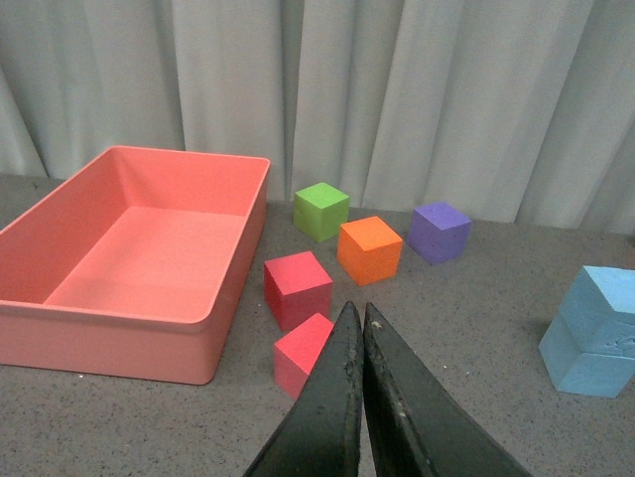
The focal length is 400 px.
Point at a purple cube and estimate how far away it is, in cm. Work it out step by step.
Position in the image: (440, 229)
Endpoints: (412, 216), (461, 249)
Span in pixels = sqrt((461 - 412)**2 + (249 - 216)**2) = 59 px
True span ~ 8.5 cm
Distance = focal length * true span / span in pixels = 400 * 8.5 / 59 = 57.6 cm
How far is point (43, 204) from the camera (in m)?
0.44
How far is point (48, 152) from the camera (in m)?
0.70
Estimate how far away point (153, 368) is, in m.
0.36
